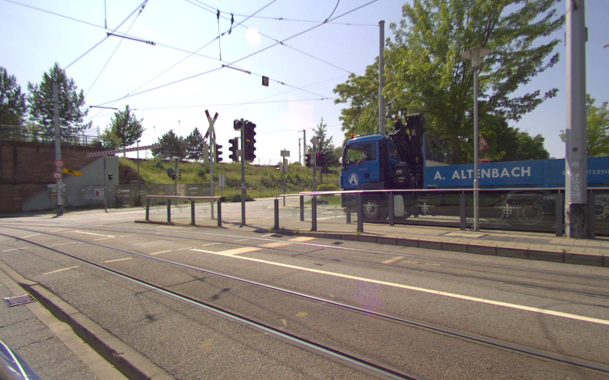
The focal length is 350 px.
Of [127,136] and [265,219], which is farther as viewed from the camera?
[127,136]

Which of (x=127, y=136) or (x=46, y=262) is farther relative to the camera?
(x=127, y=136)

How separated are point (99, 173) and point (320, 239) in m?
31.3

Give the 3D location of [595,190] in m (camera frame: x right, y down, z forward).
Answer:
(6.07, 0.00, 7.49)

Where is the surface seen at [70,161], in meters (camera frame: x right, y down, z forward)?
(-21.40, -2.55, 31.07)

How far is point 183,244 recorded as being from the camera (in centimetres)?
874

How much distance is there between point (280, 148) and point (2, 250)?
51.7 feet

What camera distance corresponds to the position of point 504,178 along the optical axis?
373 inches

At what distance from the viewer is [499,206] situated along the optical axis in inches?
380

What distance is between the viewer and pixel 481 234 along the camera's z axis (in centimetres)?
841

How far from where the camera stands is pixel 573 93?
7489 millimetres

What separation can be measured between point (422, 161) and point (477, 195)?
6.72 feet

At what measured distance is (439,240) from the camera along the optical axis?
7.34 m

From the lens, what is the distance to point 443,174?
34.3 ft

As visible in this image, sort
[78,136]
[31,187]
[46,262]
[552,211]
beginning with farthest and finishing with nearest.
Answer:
[78,136] → [31,187] → [552,211] → [46,262]

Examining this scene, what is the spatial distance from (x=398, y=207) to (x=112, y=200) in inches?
1243

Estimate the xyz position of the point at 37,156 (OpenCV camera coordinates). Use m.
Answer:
(-22.87, -2.82, 28.98)

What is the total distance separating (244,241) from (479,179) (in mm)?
6696

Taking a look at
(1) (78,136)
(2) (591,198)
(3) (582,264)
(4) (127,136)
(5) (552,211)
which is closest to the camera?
(3) (582,264)

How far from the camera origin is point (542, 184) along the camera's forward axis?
353 inches

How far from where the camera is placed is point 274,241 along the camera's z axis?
8.92 metres

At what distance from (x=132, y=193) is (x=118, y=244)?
25036 mm

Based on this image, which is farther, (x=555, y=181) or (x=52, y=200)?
(x=52, y=200)
